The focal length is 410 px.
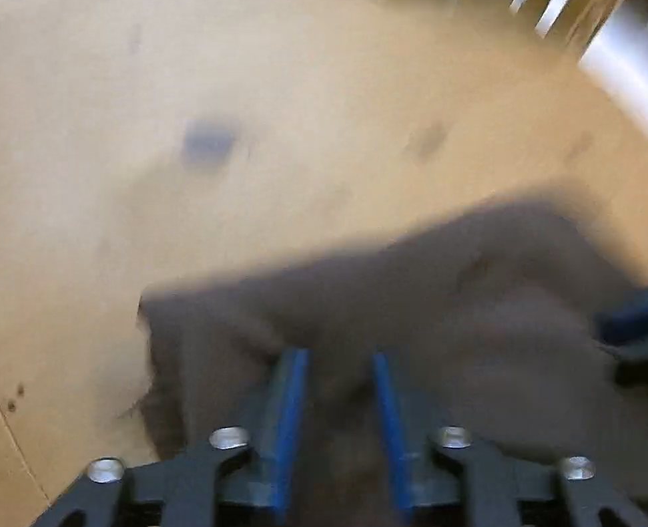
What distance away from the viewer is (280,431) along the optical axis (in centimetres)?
9.3

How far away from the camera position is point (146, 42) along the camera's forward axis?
0.248 m

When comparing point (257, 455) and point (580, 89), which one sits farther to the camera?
point (580, 89)

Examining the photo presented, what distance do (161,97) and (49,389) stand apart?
0.584 ft

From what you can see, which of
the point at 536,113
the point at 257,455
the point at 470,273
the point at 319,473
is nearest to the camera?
the point at 257,455

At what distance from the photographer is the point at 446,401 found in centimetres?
17.2

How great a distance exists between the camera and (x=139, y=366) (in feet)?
0.527

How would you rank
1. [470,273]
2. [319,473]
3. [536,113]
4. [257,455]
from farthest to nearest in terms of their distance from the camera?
[536,113] > [470,273] > [319,473] > [257,455]

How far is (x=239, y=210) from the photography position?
204 mm

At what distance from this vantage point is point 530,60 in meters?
0.367

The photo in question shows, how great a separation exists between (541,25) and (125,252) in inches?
22.31

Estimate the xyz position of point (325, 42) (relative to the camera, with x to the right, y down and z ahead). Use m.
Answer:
(0.000, -0.170, 0.287)

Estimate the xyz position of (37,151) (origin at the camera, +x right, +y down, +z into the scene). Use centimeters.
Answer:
(-16.7, -6.3, 19.1)

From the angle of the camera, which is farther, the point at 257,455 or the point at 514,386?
the point at 514,386

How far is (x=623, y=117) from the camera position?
0.382m

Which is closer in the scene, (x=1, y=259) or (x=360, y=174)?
(x=1, y=259)

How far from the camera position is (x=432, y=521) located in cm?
7.2

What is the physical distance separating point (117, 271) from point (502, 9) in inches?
20.56

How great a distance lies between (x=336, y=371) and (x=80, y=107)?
215 millimetres

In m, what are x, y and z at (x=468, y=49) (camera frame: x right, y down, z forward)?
(0.136, -0.204, 0.337)

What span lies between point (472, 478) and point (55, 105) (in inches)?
11.05

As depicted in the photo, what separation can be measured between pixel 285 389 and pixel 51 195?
168 mm

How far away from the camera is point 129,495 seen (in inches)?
2.87
